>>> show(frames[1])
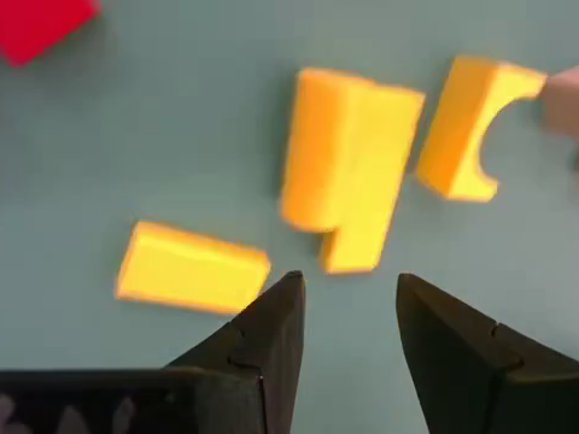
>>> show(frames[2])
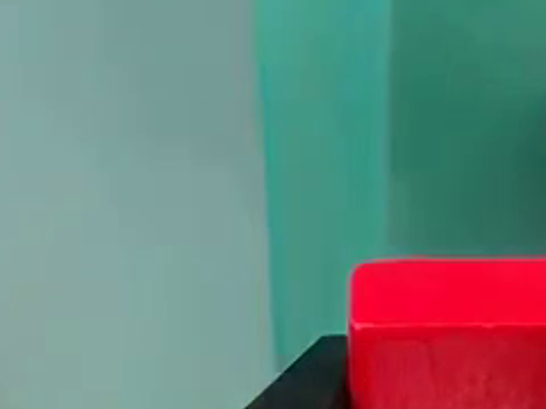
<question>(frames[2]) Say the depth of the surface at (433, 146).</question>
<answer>6.3 in.</answer>
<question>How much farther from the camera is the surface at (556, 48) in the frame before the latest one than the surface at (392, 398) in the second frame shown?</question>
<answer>4.1 in.</answer>
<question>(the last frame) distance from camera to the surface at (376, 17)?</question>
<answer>6.1 in.</answer>
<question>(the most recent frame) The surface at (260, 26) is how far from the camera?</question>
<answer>6.4 in.</answer>
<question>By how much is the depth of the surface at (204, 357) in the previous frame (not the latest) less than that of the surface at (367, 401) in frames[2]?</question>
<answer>1.0 in.</answer>
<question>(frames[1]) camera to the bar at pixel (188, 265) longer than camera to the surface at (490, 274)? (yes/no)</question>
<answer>No.</answer>
